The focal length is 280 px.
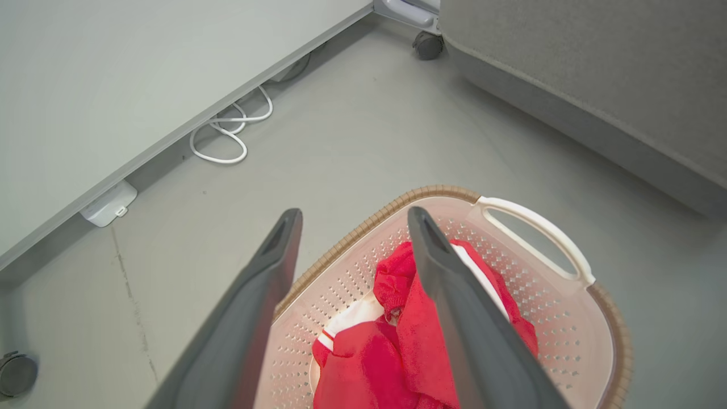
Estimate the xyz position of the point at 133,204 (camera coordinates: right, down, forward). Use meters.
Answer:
(-0.457, 0.017, 0.537)

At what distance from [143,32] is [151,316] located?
1.413 ft

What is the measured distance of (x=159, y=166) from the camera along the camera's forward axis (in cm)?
57.7

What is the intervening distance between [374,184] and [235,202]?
0.256m

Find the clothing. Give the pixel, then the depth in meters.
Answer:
(397, 341), 0.266 meters

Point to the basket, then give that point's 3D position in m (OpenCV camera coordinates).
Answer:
(442, 191), at (0.081, -0.004, 0.284)

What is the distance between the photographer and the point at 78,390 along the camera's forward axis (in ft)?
1.244

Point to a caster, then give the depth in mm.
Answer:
(426, 44), 607 mm

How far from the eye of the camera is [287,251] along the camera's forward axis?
8.4 centimetres

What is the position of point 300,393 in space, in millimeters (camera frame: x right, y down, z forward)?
(-70, 217, 298)

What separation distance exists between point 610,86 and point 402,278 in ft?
1.100

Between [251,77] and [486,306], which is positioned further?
[251,77]

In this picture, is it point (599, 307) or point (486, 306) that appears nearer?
point (486, 306)

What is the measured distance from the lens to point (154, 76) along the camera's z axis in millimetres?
433

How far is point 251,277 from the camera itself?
2.94 inches

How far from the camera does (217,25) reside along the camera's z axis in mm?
451

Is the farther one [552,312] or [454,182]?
[454,182]

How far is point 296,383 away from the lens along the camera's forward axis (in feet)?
0.987

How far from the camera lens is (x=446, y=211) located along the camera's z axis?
0.301 m

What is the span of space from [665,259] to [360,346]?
42.7 centimetres
